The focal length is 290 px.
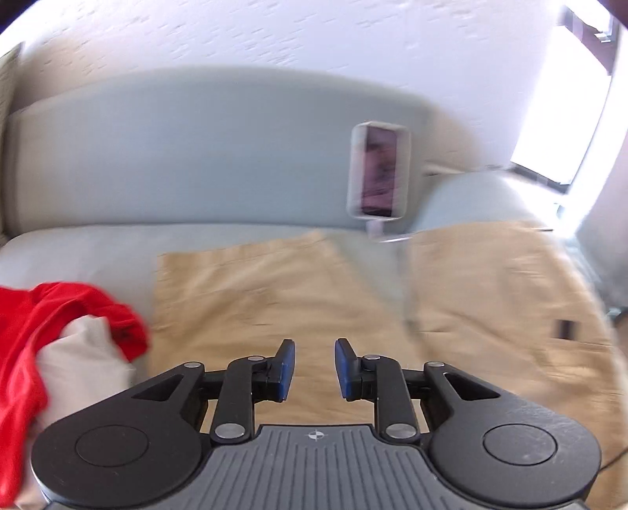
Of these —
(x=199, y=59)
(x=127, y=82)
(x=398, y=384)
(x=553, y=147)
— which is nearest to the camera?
(x=398, y=384)

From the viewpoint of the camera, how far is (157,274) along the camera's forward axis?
35.4cm

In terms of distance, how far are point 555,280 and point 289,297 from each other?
1.222 ft

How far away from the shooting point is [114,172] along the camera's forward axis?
15.85 inches

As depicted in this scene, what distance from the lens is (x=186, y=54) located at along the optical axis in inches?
15.99

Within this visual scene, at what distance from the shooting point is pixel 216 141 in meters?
0.415

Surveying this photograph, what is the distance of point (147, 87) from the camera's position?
0.360 meters

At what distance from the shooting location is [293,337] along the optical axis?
310 millimetres

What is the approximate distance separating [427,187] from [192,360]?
50.8 cm

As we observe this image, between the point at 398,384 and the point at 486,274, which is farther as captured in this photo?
the point at 486,274

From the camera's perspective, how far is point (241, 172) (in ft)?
1.445

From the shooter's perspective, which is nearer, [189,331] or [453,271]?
[189,331]

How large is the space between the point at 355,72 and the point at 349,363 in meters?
0.578

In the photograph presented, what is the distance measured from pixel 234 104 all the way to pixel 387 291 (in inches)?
14.84

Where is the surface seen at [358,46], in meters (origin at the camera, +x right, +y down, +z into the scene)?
(0.079, -0.448, 0.437)

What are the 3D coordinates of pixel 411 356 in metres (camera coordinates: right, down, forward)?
(0.103, 0.089, 0.302)

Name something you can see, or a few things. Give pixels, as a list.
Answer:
- red garment (51, 322)

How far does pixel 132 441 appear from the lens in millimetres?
48
